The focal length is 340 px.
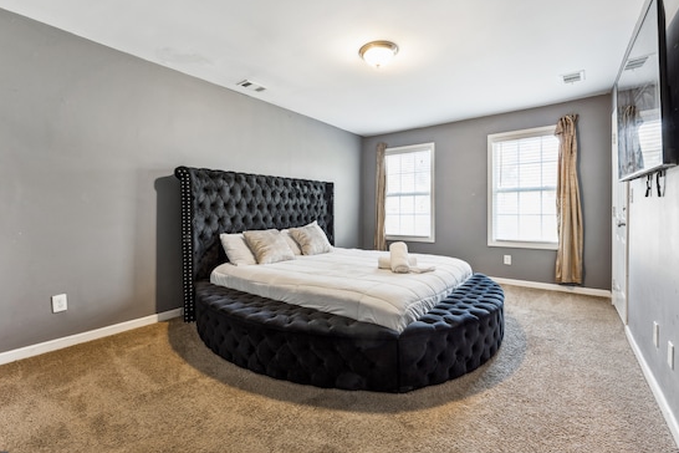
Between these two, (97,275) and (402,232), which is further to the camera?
(402,232)

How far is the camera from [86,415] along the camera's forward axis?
1811 millimetres

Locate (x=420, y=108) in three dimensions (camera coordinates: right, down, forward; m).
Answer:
(1.10, -1.62, 4.64)

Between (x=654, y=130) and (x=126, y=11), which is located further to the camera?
(x=126, y=11)

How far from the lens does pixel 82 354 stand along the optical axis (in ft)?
8.37

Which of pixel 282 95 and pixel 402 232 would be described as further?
pixel 402 232

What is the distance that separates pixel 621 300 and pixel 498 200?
6.35 feet

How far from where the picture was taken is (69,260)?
2670 mm

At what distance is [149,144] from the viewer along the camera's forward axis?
3.17 metres

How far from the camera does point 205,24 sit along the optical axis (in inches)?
100.0

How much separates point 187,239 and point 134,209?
53cm

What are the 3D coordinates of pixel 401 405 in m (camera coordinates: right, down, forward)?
(0.33, 0.97, 1.93)

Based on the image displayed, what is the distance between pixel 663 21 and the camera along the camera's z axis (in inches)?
66.6

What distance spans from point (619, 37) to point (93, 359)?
4.85 m

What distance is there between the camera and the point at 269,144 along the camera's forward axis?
14.4ft

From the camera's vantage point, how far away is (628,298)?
3.00 metres

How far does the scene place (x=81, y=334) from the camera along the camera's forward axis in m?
2.76

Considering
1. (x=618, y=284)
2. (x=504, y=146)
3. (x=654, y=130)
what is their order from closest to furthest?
1. (x=654, y=130)
2. (x=618, y=284)
3. (x=504, y=146)

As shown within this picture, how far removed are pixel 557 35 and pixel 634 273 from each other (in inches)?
77.7

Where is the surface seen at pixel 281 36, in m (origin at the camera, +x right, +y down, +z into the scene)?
(-0.48, -1.57, 2.73)

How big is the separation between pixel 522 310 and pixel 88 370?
12.8 ft

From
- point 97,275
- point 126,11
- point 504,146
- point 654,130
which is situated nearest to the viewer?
point 654,130

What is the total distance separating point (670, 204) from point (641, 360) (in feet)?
4.16
